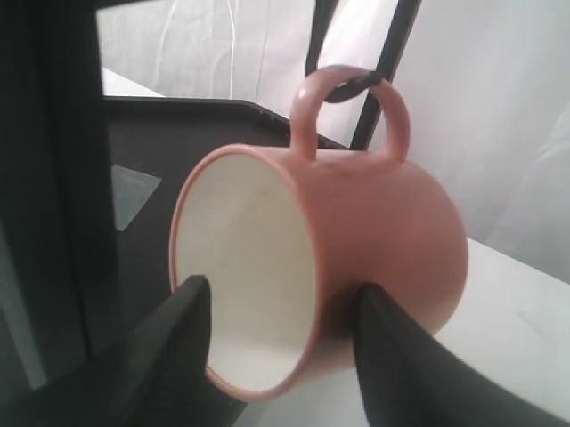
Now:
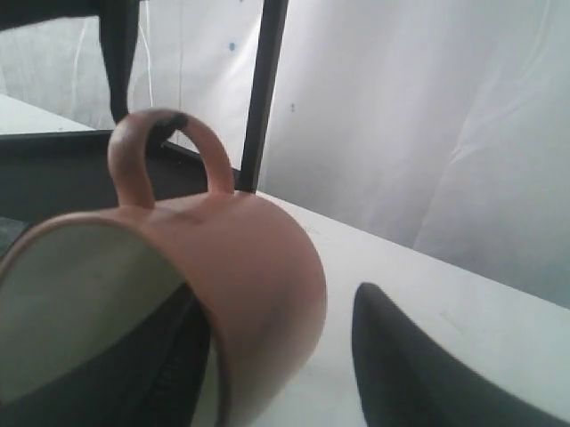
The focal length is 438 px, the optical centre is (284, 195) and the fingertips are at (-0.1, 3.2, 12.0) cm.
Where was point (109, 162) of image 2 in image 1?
[291, 112]
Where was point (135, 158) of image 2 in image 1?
[313, 112]
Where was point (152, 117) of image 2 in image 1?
[343, 74]
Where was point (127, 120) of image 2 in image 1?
[315, 75]
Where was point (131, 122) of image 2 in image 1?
[319, 77]
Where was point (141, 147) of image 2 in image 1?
[319, 103]
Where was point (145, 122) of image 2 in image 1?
[333, 78]
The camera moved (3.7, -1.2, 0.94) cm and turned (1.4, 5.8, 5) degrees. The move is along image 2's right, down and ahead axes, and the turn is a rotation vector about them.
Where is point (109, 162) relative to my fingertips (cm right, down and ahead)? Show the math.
Match in image 1: (291, 112)
Lens distortion: small
Without the rotation = (291, 112) rotated by (-1.4, -5.8, -5) degrees = (240, 124)
Shift in x = 240 - 109 = 131 px
Pixels from centre = 240 - 284 = -44 px
Depth = (focal length × move right - pixels from centre × move ahead) / shift = (438 × 3.7 - (-44) × 0.94) / 131 = (1620.6 - (-41.36)) / 131 = 1661.96 / 131 = 12.7 cm
Right of the camera = (x - centre x) × depth / focal length = (109 - 284) × 12.7 / 438 = -5.1 cm
Down from the camera = (y - centre y) × depth / focal length = (162 - 195) × 12.7 / 438 = -1.0 cm
Offset = (right, down, depth) - fingertips = (-5.1, -1.0, 12.7) - (-0.1, 3.2, 12.0) = (-5.0, -4.2, 0.7) cm
Would closing now pinch that exact spot? no
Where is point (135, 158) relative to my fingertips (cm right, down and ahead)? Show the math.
Match in image 1: (313, 112)
Lens distortion: small
Without the rotation = (313, 112) rotated by (-1.4, -5.8, -5) degrees = (262, 123)
Shift in x = 262 - 135 = 127 px
Pixels from centre = 262 - 284 = -22 px
Depth = (focal length × move right - pixels from centre × move ahead) / shift = (438 × 3.7 - (-22) × 0.94) / 127 = (1620.6 - (-20.68)) / 127 = 1641.28 / 127 = 12.9 cm
Right of the camera = (x - centre x) × depth / focal length = (135 - 284) × 12.9 / 438 = -4.4 cm
Down from the camera = (y - centre y) × depth / focal length = (158 - 195) × 12.9 / 438 = -1.1 cm
Offset = (right, down, depth) - fingertips = (-4.4, -1.1, 12.9) - (-0.1, 3.2, 12.0) = (-4.3, -4.3, 0.9) cm
Would closing now pinch that exact spot? no
